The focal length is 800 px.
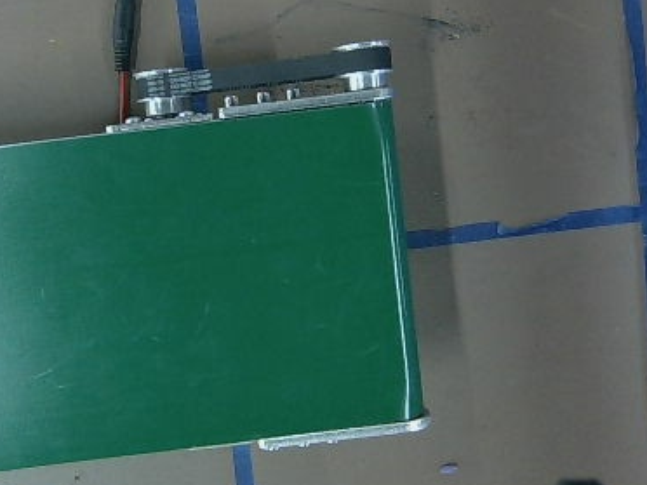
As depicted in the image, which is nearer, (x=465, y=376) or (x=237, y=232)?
(x=237, y=232)

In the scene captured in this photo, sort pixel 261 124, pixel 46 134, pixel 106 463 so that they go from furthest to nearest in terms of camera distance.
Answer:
pixel 106 463 → pixel 46 134 → pixel 261 124

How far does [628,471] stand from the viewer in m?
0.48

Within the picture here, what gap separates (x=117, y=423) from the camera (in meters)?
0.38

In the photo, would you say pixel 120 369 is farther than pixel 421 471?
No

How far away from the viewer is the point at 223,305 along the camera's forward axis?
0.38 metres

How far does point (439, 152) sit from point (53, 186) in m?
0.21

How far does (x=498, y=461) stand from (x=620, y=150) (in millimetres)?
186

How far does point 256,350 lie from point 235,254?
0.05 meters

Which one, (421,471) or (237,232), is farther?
(421,471)

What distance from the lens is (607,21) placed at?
1.460 ft

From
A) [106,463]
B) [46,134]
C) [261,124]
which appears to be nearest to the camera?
[261,124]

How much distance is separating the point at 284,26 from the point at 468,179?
0.428 ft

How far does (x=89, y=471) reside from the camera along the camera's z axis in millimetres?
445

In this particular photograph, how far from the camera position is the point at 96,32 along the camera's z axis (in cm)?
41.4

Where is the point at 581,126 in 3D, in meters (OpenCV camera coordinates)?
(0.140, -0.064, 0.451)

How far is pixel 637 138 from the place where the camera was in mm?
455

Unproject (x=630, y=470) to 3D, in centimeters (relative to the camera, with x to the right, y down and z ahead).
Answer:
(17.3, 12.9, 48.0)

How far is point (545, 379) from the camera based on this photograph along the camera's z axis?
1.534 feet

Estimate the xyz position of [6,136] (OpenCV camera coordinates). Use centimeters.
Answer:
(-17.0, -5.7, 41.6)

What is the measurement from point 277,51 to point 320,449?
0.727 ft

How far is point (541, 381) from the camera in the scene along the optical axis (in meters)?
0.47

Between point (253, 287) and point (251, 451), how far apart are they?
0.12 meters
